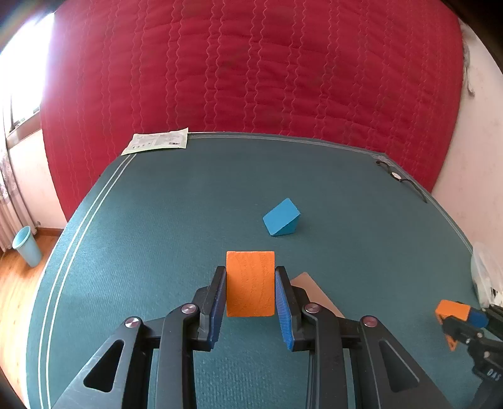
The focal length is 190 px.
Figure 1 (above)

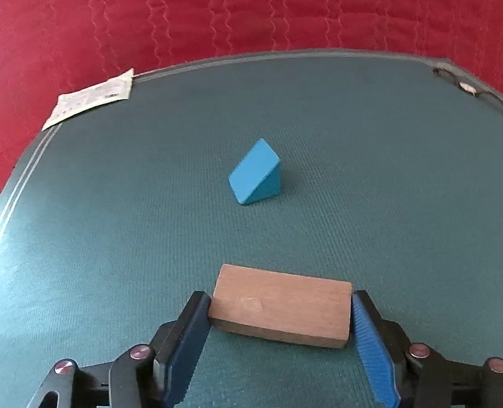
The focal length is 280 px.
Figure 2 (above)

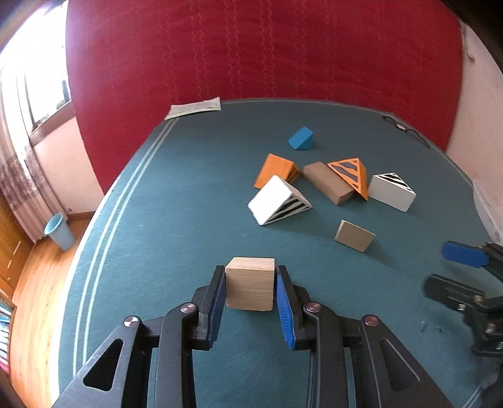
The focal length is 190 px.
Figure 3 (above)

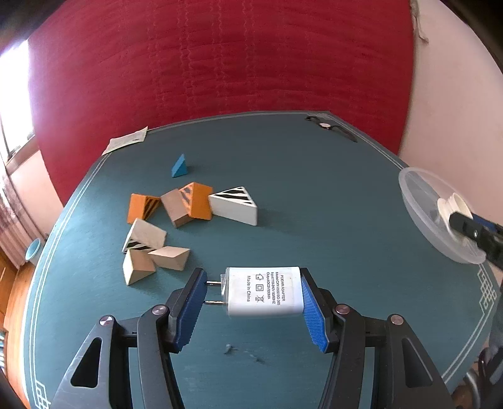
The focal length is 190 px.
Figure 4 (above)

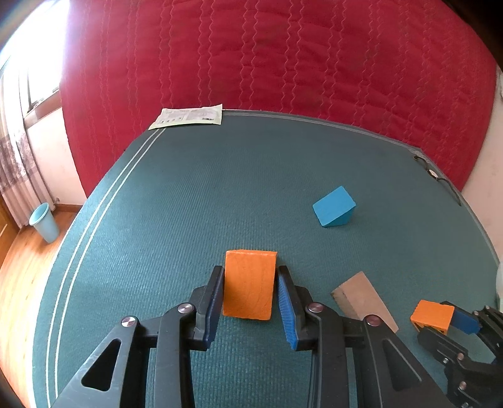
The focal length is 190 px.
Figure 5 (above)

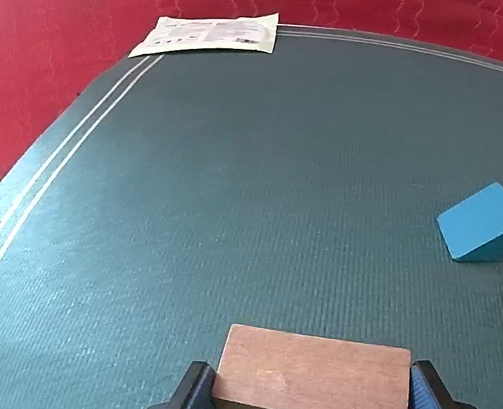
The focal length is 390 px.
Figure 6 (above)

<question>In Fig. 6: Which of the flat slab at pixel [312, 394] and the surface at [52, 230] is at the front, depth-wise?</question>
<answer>That's the flat slab at pixel [312, 394].</answer>
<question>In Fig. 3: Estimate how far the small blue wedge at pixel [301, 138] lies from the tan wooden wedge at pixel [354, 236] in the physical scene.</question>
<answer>About 181 mm.</answer>
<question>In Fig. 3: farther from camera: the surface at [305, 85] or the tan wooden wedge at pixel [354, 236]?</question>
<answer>That would be the surface at [305, 85].</answer>
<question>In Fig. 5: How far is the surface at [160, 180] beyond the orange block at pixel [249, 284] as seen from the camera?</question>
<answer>Approximately 103 mm.</answer>
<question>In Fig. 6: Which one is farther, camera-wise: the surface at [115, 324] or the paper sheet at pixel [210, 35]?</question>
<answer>That's the paper sheet at pixel [210, 35].</answer>
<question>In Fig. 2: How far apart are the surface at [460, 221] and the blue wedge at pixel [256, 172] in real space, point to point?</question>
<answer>roughly 144 mm</answer>
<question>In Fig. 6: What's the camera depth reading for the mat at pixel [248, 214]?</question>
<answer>Estimated at 191 mm.</answer>
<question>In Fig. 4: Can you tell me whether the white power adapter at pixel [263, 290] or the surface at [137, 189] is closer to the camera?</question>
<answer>The white power adapter at pixel [263, 290] sits closer.</answer>
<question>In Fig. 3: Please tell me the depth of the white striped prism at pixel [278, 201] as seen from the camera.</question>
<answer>167 mm, roughly.</answer>
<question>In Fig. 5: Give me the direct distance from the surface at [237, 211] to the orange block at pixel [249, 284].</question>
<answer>My estimate is 86 mm.</answer>
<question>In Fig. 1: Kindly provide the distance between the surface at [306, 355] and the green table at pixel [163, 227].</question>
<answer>Estimated: 186 mm.</answer>
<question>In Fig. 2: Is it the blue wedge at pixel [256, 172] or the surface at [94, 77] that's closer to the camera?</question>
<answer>That would be the blue wedge at pixel [256, 172].</answer>
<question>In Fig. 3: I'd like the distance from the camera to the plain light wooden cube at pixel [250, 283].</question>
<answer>Roughly 114 mm from the viewpoint.</answer>
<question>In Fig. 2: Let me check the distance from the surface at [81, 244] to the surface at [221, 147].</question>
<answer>Roughly 132 mm.</answer>
